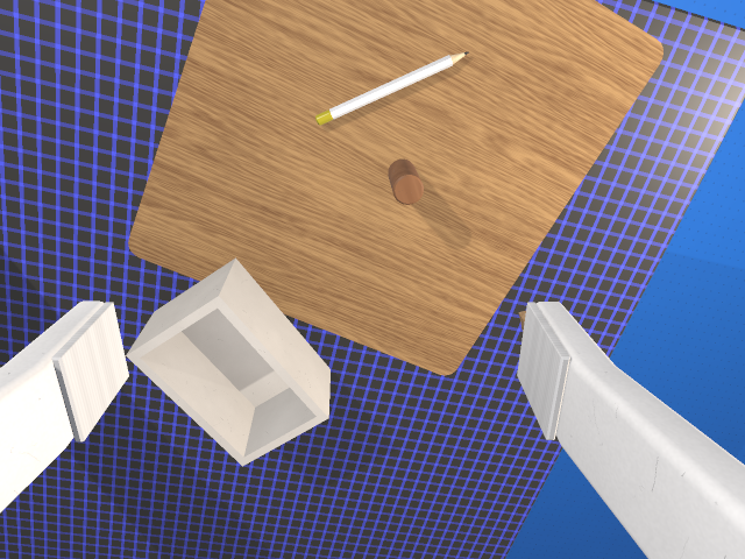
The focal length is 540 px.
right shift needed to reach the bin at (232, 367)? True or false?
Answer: False.
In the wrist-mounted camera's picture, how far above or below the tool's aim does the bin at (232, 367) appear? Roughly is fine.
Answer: 8 inches down.
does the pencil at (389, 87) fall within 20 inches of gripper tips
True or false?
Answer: True.
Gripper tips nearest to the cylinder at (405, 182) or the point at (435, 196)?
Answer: The cylinder at (405, 182).
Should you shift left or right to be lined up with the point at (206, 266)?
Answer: Left.
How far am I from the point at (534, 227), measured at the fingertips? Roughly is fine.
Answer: About 13 inches.
